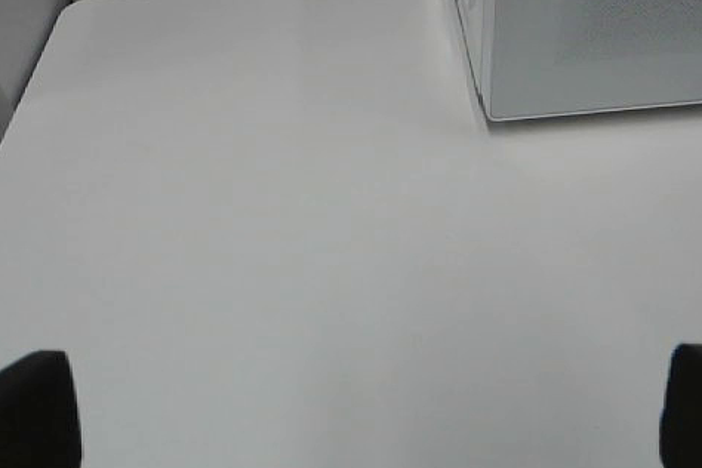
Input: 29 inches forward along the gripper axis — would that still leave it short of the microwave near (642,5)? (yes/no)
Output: no
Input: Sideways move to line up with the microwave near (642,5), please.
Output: 17.1 centimetres to the right
